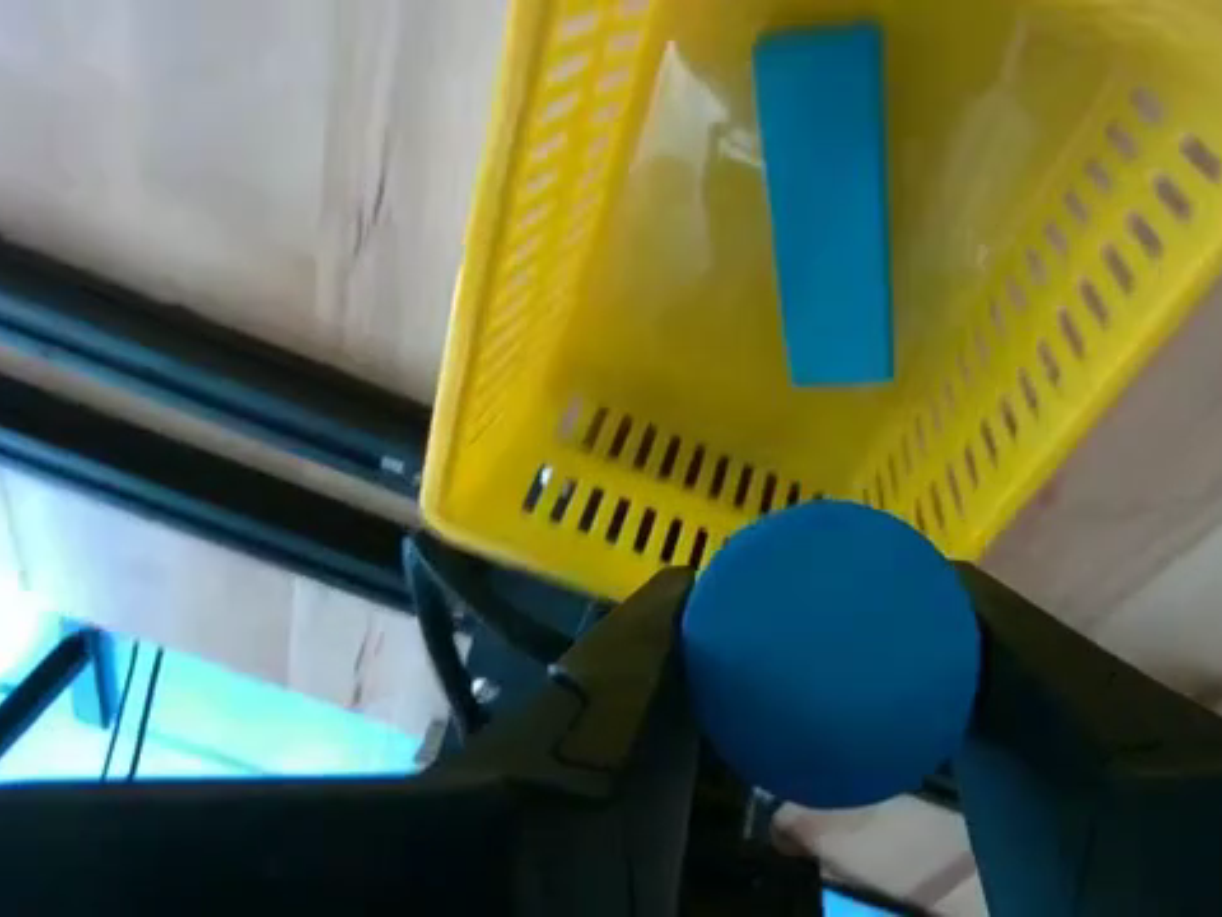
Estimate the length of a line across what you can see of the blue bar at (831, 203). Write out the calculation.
Physical size ~ 2.4 cm
Edges: (771, 207), (890, 201)
Apparent size = sqrt((890 - 771)**2 + (207 - 201)**2) = 119 px
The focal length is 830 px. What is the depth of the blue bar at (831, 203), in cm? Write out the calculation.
Depth = focal length * physical size / apparent size = 830 * 2.4 / 119 = 16.7 cm
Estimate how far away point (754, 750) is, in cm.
8.5
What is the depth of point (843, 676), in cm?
8.4
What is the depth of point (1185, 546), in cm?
23.3
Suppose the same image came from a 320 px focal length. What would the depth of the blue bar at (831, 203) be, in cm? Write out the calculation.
Depth = focal length * physical size / apparent size = 320 * 2.4 / 119 = 6.5 cm
